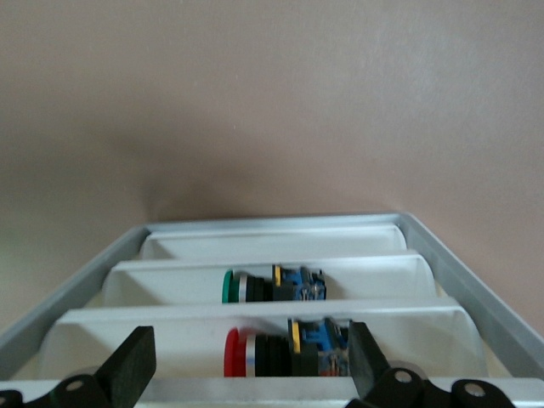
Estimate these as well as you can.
From the tips of the fingers, how far forward along the approach axis is the green-capped button at (272, 286) in centimetres? Answer: Around 8.6 cm to go.
Is the red-capped button at (280, 350) located on the left relative to the gripper in this image? True or false? Answer: false
How much more must the gripper move forward for its fingers to be level with the red-capped button at (280, 350) in centimetres? Answer: Approximately 2.0 cm.
In the wrist camera, up or down from the end effector centerline, how far is the red-capped button at (280, 350) in centimetres? Answer: Target offset 2.0 cm down.
How far sideways must you move the gripper to be aligned with the green-capped button at (272, 286) in centimetres? Answer: From here, 0.8 cm right.
